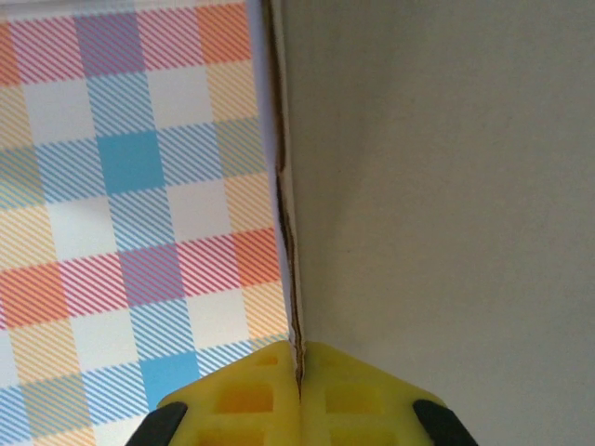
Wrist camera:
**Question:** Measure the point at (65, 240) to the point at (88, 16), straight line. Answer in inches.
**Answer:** Around 13.1 in.

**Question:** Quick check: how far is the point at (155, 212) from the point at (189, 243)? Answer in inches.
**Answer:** approx 2.8 in

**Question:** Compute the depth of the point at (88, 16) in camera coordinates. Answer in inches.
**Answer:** About 20.8 in.

